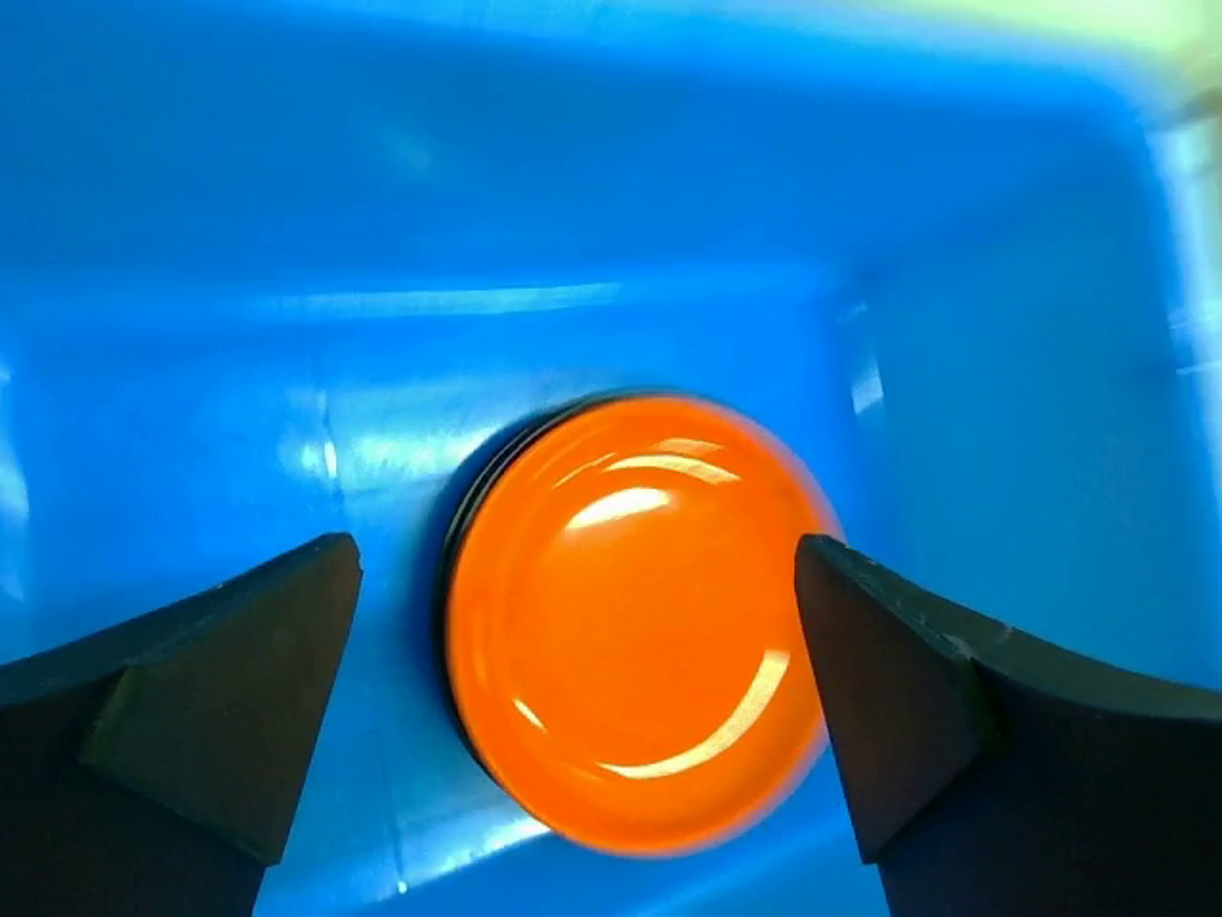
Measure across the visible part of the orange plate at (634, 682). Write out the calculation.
Real span ≈ 15.1 cm
Opposite edges: (621, 853), (653, 397)
Span in pixels = √((653 - 621)² + (853 - 397)²) = 457 px
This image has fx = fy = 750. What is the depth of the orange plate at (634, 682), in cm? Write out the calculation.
Depth = focal length · real span / span in pixels = 750 · 15.1 / 457 = 24.8 cm
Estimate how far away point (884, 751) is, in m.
0.105
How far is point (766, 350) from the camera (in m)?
0.325
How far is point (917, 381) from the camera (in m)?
0.319
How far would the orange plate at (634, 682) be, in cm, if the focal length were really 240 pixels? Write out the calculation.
Depth = focal length · real span / span in pixels = 240 · 15.1 / 457 = 7.9 cm
